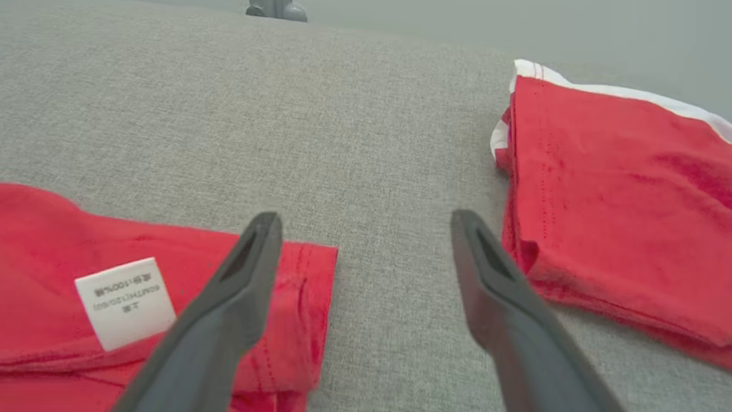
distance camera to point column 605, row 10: 0.572 m
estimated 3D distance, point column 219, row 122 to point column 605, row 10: 0.563 m
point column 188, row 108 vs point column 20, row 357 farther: point column 188, row 108
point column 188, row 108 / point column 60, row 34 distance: 0.160 m
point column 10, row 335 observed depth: 0.155 m
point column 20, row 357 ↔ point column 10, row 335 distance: 0.012 m
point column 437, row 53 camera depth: 0.356 m
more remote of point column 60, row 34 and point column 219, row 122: point column 60, row 34
